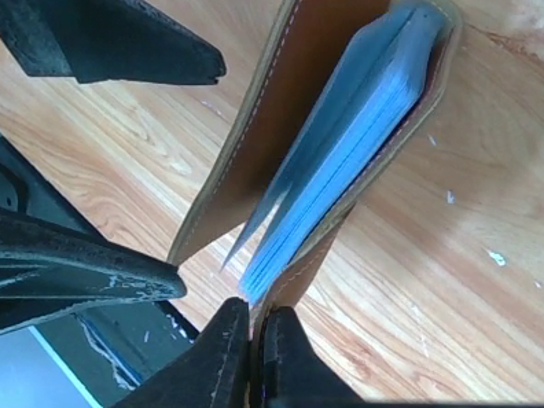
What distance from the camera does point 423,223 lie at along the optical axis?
0.217 m

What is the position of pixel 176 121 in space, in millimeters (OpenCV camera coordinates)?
(-47, -40, 295)

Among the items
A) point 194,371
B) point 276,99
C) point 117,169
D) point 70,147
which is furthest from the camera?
point 70,147

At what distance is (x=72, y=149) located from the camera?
14.37 inches

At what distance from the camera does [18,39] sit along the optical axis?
206 millimetres

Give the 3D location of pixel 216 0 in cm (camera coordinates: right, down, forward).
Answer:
(-2.4, -8.8, 26.1)

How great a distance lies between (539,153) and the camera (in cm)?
18.5

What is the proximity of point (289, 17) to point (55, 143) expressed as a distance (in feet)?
0.856

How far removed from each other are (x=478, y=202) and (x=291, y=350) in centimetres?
12.0

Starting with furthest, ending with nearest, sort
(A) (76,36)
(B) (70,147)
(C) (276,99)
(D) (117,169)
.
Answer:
(B) (70,147) → (D) (117,169) → (A) (76,36) → (C) (276,99)

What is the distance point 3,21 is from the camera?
0.655ft

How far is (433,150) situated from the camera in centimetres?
20.9

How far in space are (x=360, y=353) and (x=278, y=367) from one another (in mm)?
162

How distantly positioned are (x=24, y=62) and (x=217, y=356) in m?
0.160

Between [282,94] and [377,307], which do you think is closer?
[282,94]

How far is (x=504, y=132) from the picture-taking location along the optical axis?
0.191m

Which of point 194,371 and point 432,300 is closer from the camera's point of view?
point 194,371

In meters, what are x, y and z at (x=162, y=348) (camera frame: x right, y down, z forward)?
(-0.065, 0.086, 0.348)

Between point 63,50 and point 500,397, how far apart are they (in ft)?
0.652

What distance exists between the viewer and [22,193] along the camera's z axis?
16.23 inches

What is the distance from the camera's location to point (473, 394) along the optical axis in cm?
21.7

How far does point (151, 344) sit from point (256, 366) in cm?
26.0

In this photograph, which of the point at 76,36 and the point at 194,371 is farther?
the point at 76,36
